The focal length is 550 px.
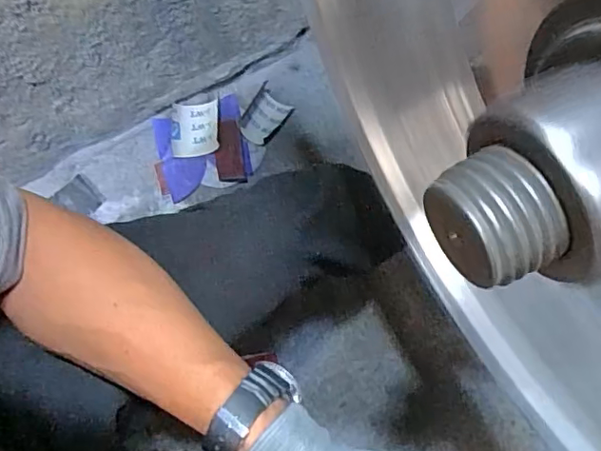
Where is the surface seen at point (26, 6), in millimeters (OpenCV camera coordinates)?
(-309, -247, 619)

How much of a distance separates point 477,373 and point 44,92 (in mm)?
713

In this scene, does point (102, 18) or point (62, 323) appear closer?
point (62, 323)

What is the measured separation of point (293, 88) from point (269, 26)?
0.364ft

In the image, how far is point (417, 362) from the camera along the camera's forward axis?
79.9cm

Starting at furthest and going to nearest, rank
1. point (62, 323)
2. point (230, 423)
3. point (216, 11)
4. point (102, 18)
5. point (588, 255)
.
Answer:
point (216, 11) → point (102, 18) → point (62, 323) → point (230, 423) → point (588, 255)

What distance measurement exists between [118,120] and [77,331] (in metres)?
0.572

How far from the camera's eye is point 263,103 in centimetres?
91.0

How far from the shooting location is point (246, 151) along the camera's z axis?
2.928 feet

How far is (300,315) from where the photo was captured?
81.7cm

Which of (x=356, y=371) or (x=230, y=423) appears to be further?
(x=356, y=371)

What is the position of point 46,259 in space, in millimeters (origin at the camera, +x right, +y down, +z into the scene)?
(-160, 21, 345)

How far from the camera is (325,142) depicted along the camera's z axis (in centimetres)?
90.9

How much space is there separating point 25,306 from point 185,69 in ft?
1.895

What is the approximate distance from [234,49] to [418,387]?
0.585 metres

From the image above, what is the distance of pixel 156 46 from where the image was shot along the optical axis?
2.547 feet

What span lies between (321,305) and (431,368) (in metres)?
0.181

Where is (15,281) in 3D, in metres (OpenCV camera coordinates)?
(-0.178, 0.035, 0.343)

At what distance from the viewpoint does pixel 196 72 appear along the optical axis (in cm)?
86.8

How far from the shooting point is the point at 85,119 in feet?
2.680

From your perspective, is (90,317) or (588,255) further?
(90,317)

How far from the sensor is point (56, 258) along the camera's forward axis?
346 millimetres

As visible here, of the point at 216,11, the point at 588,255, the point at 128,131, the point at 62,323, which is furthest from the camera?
the point at 128,131
